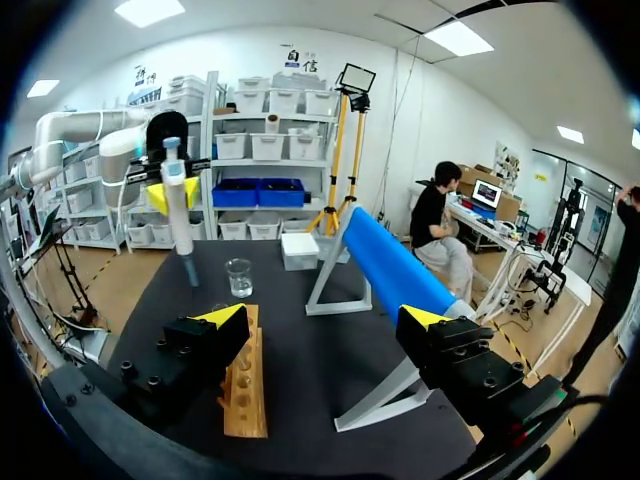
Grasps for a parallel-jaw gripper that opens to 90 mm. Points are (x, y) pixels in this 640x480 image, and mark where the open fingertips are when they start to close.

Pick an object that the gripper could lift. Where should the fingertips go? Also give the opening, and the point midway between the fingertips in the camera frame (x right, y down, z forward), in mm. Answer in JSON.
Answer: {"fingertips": [[223, 277], [255, 273]], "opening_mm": 83, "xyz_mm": [-213, 106, 495]}

